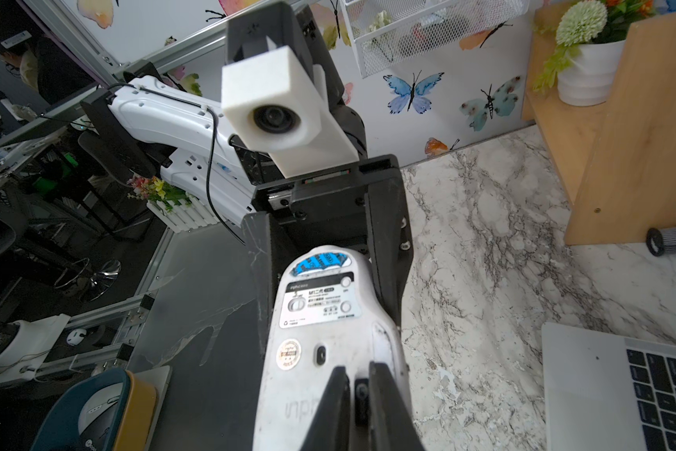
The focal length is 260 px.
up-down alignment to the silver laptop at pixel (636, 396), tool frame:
8.8 inches down.
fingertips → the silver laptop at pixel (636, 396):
17.1 inches.
